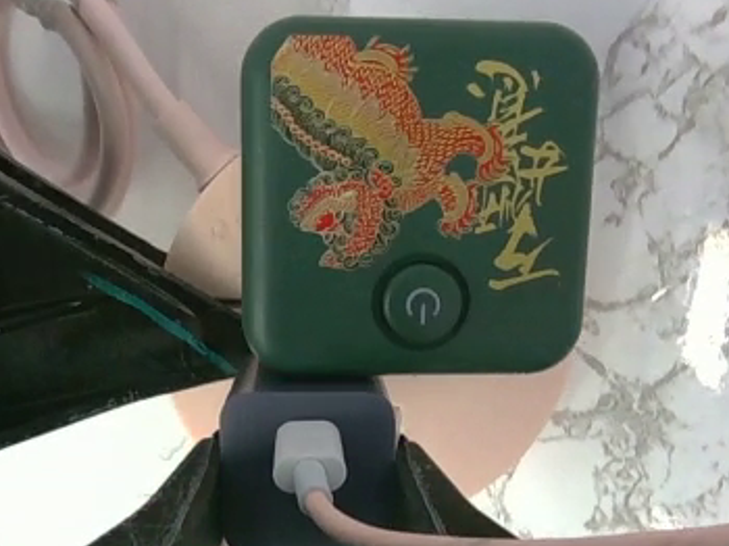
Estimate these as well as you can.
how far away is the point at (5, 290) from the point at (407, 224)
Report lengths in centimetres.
8.3 centimeters
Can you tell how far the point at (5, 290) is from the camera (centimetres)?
15.8 centimeters
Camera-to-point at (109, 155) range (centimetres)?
23.0 centimeters
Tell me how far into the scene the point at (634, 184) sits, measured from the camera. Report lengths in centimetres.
21.4 centimeters
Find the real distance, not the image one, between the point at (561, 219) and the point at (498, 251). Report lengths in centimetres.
1.1 centimeters
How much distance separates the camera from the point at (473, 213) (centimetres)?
13.1 centimeters
